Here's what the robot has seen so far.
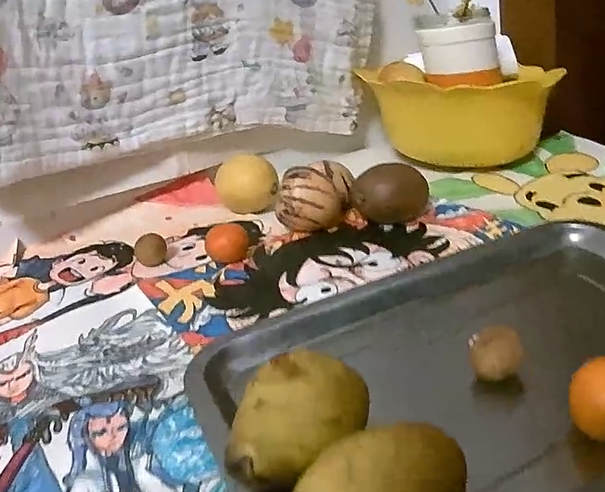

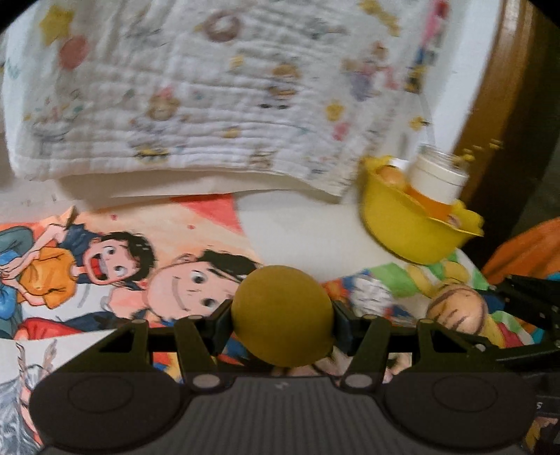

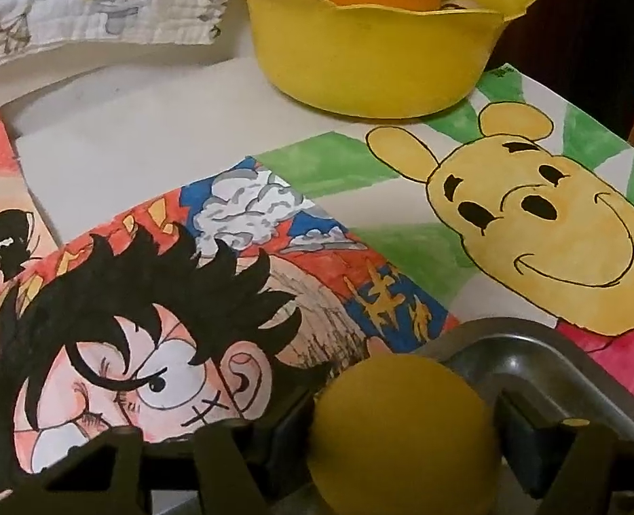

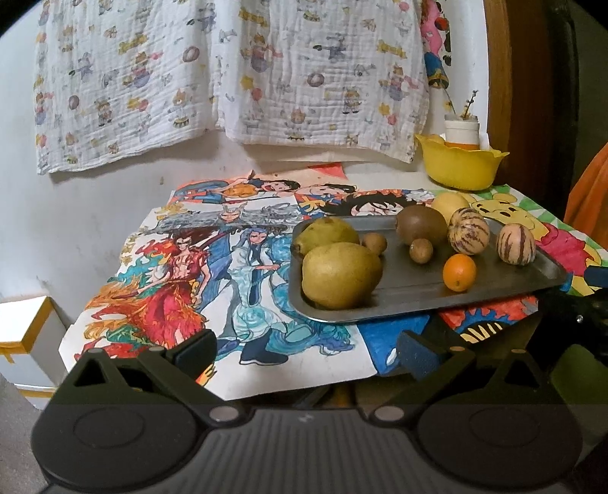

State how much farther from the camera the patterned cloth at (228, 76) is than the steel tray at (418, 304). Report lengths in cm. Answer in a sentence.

Seen from the camera, the patterned cloth at (228, 76) lies further off than the steel tray at (418, 304) by about 21.6 centimeters.

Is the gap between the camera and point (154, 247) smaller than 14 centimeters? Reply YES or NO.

NO

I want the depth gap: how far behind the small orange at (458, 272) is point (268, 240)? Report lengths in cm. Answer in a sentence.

Behind the small orange at (458, 272), at a greater camera distance, sits point (268, 240), by 12.1 centimeters.

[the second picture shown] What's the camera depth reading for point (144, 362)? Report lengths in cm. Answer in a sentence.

Point (144, 362) appears at a camera distance of 6.4 centimeters.

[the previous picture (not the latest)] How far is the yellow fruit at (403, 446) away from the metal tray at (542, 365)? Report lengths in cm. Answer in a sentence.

Going straight from the yellow fruit at (403, 446) to the metal tray at (542, 365) covers 10.0 centimeters.

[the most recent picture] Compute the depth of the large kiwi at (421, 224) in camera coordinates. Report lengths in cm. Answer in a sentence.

In camera coordinates, the large kiwi at (421, 224) has a depth of 29.1 centimeters.

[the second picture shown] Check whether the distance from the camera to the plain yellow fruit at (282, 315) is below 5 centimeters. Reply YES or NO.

NO

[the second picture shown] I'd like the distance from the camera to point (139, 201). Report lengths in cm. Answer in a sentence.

Seen from the camera, point (139, 201) lies at a depth of 26.6 centimeters.

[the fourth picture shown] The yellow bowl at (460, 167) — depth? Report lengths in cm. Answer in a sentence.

Measured from the camera, the yellow bowl at (460, 167) is 48.4 centimeters away.

